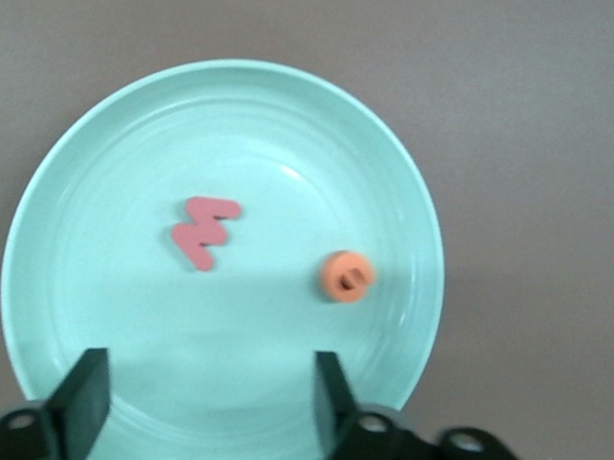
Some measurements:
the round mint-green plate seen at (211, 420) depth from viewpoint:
9 in
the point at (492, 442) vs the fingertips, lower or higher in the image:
Lower
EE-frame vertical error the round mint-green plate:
Down by 2 in
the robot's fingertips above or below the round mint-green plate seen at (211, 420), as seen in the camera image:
Above
